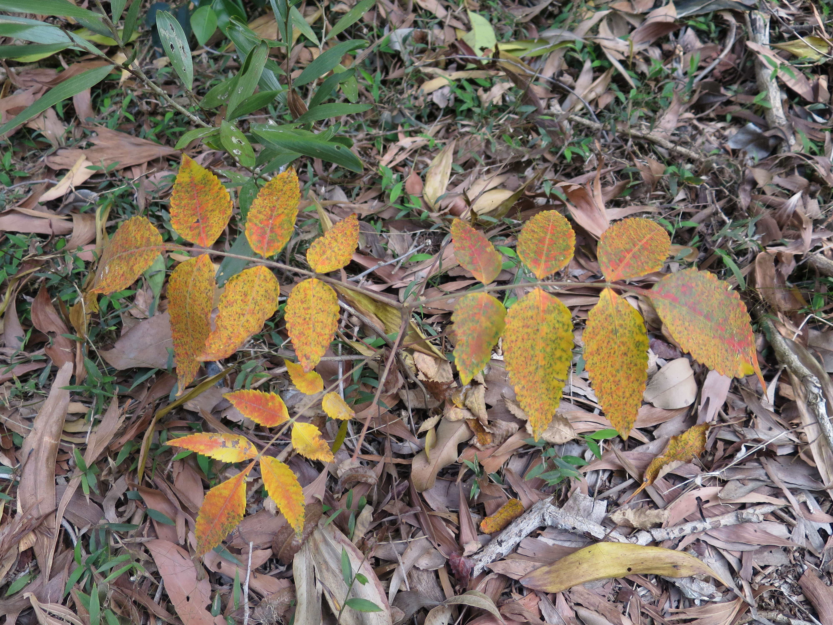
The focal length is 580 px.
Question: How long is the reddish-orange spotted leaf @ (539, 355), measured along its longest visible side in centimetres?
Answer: About 9.0 cm.

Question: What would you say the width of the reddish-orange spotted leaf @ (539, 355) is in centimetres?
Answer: About 4.0 cm.

